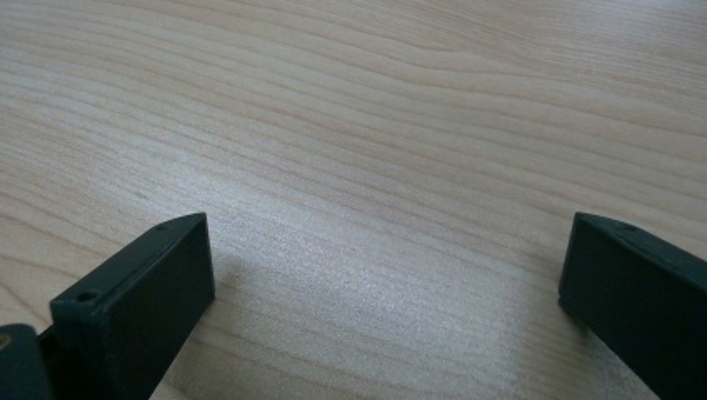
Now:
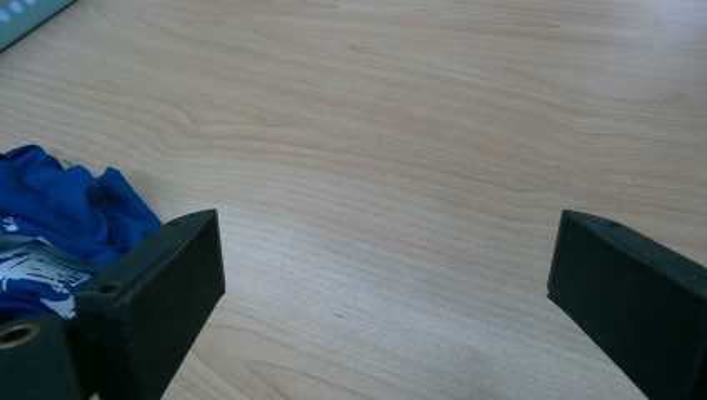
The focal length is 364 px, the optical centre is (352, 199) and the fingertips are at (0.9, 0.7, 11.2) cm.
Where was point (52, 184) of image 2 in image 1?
out of view
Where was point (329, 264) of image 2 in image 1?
[143, 127]
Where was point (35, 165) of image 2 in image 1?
out of view
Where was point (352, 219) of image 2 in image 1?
[191, 73]
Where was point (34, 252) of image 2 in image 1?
out of view
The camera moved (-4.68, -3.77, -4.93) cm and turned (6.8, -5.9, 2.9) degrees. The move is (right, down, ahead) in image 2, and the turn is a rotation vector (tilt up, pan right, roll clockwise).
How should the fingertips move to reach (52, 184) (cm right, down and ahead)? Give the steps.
In image 1: out of view, so can't triangulate
Depth by eye ~ 17.8 cm
Right of the camera ~ -14.9 cm
Down from the camera ~ -0.8 cm
From the fingertips = (right, down, depth) - fingertips = (-14.9, -0.8, 17.8) - (0.9, 0.7, 11.2) = (-15.8, -1.5, 6.6) cm
Between the fingers? no
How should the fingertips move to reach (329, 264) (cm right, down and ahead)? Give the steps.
In image 1: (143, 127)
Lens distortion: small
With the camera's turn undone = (143, 127) rotated by (-6.8, 5.9, -2.9) degrees = (191, 183)
Disparity in x = 191 - 329 = -138 px
Pixels from centre = 191 - 352 = -161 px
Depth = (focal length * move right - pixels from centre * move ahead) / disparity = (364 * (-4.68) - (-161) * (-4.93)) / (-138) = (-1703.52 - 793.73) / (-138) = -2497.25 / (-138) = 18.1 cm
Right of the camera = (x - centre x) * depth / focal length = (329 - 352) * 18.1 / 364 = -1.1 cm
Down from the camera = (y - centre y) * depth / focal length = (264 - 199) * 18.1 / 364 = 3.2 cm
From the fingertips = (right, down, depth) - fingertips = (-1.1, 3.2, 18.1) - (0.9, 0.7, 11.2) = (-2.0, 2.5, 6.9) cm
Between the fingers? no
